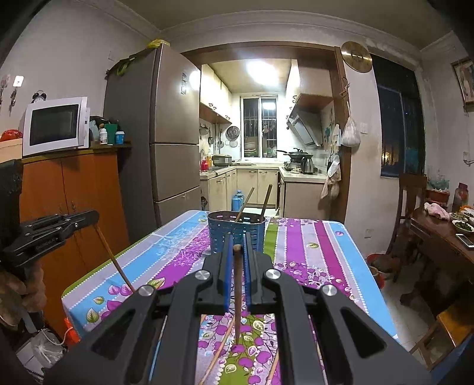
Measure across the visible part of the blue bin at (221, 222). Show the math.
True size ≈ 14.2 cm
Edge pixels: (209, 231), (264, 231)
Size in pixels = 264 - 209 = 55 px
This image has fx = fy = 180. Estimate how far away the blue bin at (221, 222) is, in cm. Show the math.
Distance from the camera = focal length · true size / size in pixels = 180 · 14.2 / 55 = 46.5 cm
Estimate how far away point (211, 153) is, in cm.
340.1
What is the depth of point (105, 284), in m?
0.34
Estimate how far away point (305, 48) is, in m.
1.19
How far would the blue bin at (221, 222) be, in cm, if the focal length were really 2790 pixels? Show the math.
Distance from the camera = focal length · true size / size in pixels = 2790 · 14.2 / 55 = 720.3 cm
